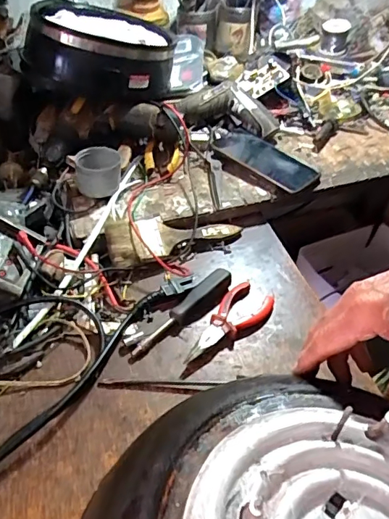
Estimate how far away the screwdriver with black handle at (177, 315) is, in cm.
57.9
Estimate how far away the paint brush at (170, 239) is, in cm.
66.4
